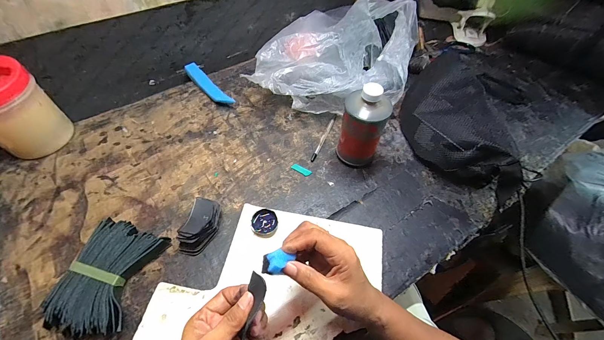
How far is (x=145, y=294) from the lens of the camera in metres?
0.369

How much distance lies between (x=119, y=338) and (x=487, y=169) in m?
0.585

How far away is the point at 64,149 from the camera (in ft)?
1.672

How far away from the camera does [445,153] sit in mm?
464

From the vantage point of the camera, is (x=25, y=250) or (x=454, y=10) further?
(x=454, y=10)

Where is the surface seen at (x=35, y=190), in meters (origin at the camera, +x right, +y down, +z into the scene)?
(-0.467, 0.037, 0.458)

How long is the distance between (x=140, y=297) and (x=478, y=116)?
597mm

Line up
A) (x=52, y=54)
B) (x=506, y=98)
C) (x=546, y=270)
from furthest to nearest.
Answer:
1. (x=546, y=270)
2. (x=506, y=98)
3. (x=52, y=54)

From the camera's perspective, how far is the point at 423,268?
398 millimetres

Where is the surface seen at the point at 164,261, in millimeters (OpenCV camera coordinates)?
(-206, 138, 394)

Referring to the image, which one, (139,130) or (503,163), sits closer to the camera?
(503,163)

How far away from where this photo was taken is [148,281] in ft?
1.241

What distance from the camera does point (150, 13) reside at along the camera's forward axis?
530mm

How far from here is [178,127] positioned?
0.548 metres

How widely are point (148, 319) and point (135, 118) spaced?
1.346ft

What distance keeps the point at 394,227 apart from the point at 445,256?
8.7 cm

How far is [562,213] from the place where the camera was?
2.168 ft

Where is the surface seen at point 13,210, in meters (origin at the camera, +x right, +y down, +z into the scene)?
(-0.481, 0.068, 0.437)

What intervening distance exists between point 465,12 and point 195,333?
3.168ft

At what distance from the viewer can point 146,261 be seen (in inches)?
15.47

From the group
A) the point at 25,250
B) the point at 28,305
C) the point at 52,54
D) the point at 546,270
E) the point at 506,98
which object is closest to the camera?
the point at 28,305

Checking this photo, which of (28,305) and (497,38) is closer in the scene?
(28,305)

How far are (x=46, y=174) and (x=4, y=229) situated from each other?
0.347 feet
